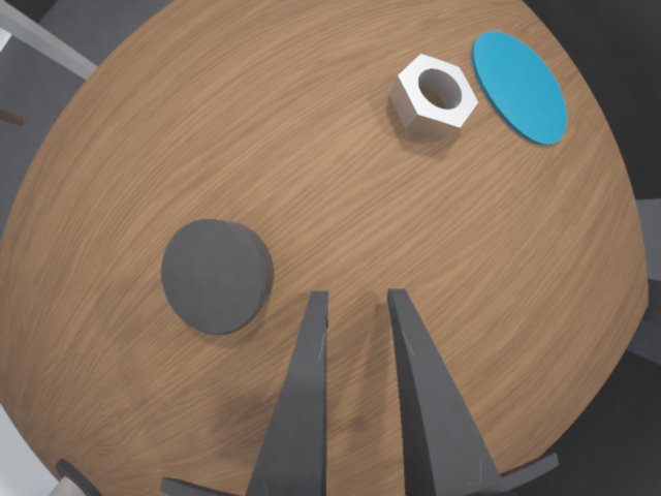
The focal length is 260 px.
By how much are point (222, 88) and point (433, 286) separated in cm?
16.1

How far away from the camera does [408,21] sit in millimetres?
118

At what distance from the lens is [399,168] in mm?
125

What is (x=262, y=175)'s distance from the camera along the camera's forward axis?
0.122 meters

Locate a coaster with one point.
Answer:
(520, 87)

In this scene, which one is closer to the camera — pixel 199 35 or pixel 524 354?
pixel 199 35

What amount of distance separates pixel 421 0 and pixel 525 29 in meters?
0.105

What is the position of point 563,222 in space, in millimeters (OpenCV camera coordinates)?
(167, -18, 132)

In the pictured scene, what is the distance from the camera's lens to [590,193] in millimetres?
132

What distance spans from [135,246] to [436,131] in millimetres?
179

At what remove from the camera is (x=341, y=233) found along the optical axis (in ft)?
0.413

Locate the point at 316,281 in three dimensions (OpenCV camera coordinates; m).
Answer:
(-0.007, 0.017, 0.127)

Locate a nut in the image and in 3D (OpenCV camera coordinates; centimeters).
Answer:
(441, 84), at (6.1, -9.0, 11.3)

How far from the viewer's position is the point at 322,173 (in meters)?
0.123

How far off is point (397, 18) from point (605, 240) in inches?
9.74

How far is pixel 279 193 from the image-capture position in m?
0.123

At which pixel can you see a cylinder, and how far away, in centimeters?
(216,275), 10.2 centimeters

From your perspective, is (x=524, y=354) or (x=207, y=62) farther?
(x=524, y=354)

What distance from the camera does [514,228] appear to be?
0.130m
